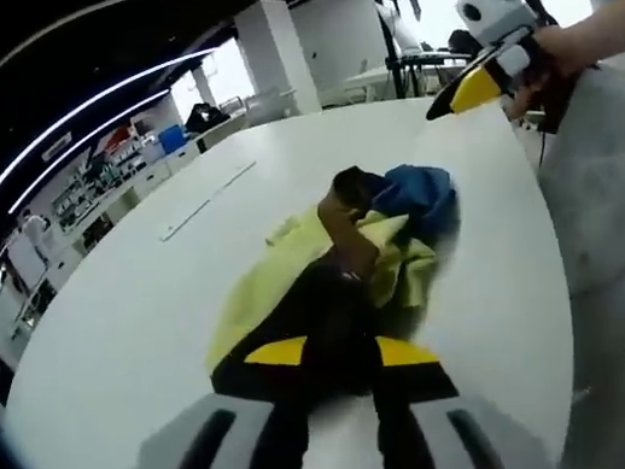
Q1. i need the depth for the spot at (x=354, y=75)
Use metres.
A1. The camera is 4.173 m from the spot at (x=354, y=75).

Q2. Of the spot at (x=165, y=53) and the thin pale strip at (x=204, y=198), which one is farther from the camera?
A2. The spot at (x=165, y=53) is further away.

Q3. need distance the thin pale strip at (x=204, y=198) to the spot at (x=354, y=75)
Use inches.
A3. Best guess: 189.9 in.

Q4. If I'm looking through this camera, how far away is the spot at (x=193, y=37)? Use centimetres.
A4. It's roughly 352.9 cm from the lens.

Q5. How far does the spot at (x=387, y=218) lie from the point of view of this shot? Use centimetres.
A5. It's about 20.2 cm away.

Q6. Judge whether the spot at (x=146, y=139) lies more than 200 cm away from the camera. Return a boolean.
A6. True

